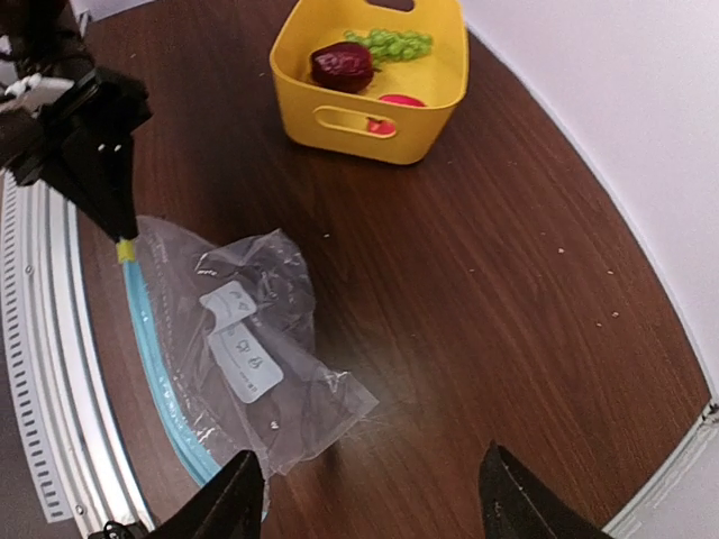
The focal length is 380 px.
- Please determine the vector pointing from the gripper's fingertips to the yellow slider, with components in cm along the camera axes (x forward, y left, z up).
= (12.0, 15.5, 6.7)
